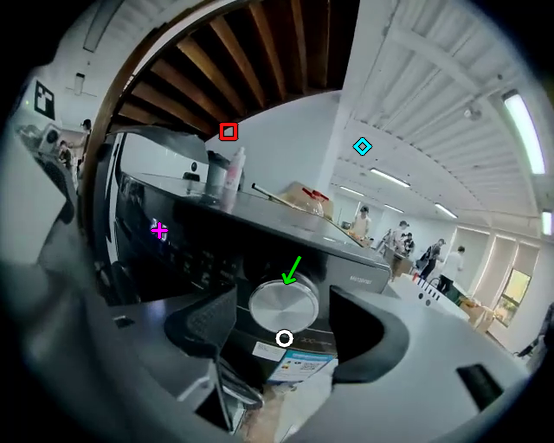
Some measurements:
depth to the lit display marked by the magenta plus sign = 13.8cm
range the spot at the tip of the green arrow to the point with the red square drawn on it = 202.9cm
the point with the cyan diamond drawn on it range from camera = 241.8cm
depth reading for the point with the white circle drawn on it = 12.5cm
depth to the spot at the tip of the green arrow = 10.4cm
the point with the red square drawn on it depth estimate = 150.5cm
